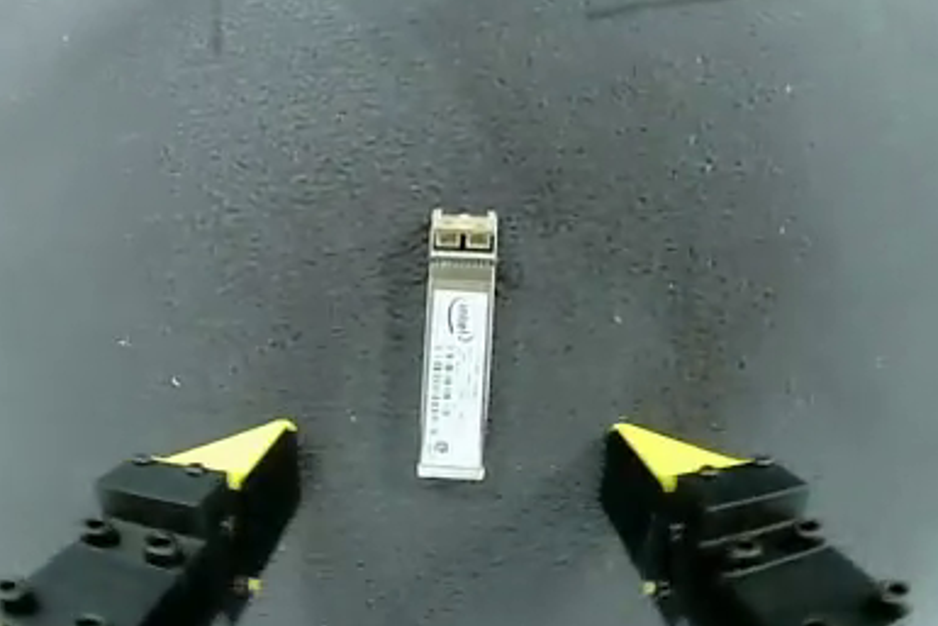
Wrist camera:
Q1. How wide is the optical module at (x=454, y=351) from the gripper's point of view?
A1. 1.3 cm

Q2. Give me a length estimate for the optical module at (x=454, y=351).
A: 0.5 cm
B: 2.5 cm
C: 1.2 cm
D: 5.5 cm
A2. D: 5.5 cm

